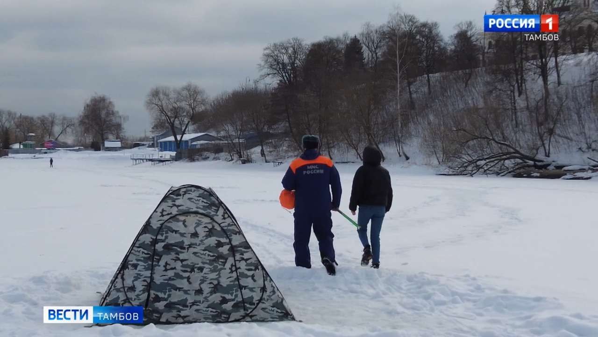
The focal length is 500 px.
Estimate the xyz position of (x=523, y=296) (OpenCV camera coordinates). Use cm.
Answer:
(256, 146, 565)

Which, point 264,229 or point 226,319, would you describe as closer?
point 226,319

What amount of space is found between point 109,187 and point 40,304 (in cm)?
2024

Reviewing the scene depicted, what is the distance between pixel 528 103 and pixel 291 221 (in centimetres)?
3142

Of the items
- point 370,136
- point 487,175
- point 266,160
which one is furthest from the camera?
point 266,160

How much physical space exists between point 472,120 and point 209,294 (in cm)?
3394

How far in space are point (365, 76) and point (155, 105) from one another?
42510 mm

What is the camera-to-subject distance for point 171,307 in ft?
17.1

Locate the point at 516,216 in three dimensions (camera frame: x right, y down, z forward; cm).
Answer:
(593, 132, 1351)

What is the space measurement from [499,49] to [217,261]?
40.1 meters

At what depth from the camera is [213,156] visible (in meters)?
64.8

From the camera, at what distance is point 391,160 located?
43.7 meters

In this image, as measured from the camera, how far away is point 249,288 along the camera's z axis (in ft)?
17.5

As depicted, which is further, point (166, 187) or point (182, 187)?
point (166, 187)

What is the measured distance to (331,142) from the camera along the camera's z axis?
48312 millimetres

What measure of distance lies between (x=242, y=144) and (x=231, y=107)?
5.09m

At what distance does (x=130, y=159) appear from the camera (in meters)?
76.9

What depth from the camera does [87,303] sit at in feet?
18.8

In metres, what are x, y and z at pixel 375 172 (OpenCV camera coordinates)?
(1.10, 0.06, 7.08)

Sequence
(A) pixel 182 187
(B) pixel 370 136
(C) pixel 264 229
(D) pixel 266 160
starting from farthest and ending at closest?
(D) pixel 266 160, (B) pixel 370 136, (C) pixel 264 229, (A) pixel 182 187

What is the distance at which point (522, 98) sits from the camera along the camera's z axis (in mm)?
41250

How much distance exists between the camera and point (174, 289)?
5246mm

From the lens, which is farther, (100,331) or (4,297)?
(4,297)
